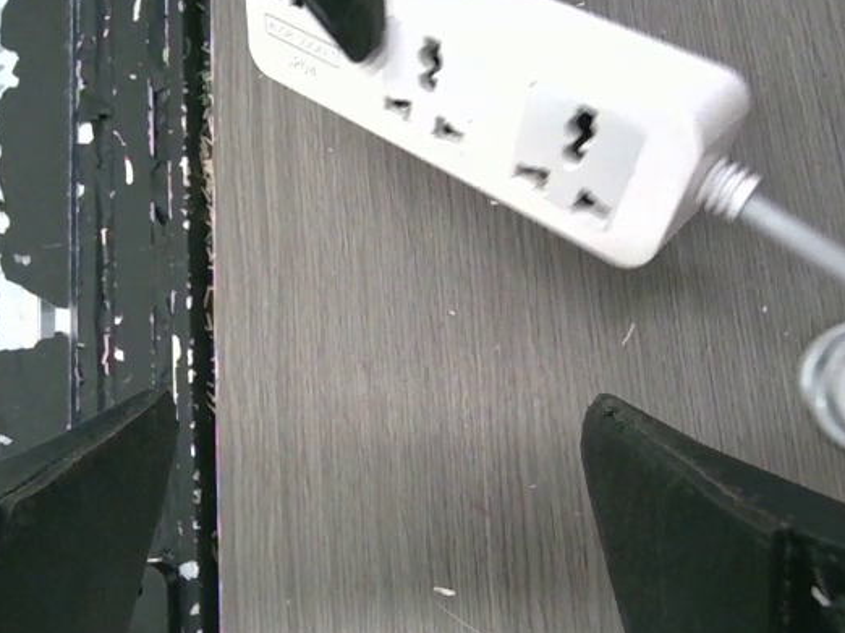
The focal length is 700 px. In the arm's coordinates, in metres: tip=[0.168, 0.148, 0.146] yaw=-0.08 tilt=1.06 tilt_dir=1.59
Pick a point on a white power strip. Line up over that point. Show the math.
White power strip: pixel (568, 114)
Going straight down, the gripper lands at: (438, 429)
Gap right in the picture ≈ 0.046 m
Gap up in the picture ≈ 0.078 m
Picture right, in the arm's axes = (cos(yaw), sin(yaw)) = (cos(-0.08), sin(-0.08)) = (0.997, -0.080)
Picture up, in the arm's axes = (-sin(yaw), cos(yaw)) = (0.080, 0.997)
Move = gap right × picture right + gap up × picture up = 0.046 × (0.997, -0.080) + 0.078 × (0.080, 0.997) = (0.052, 0.074) m
Goal = tip + move = (0.168, 0.148) + (0.052, 0.074) = (0.220, 0.222) m
Distance to move = √(0.052² + 0.074²) = 0.090 m
Lined up before moving (within 0.02 m)? 0.090 ≥ 0.02, so no
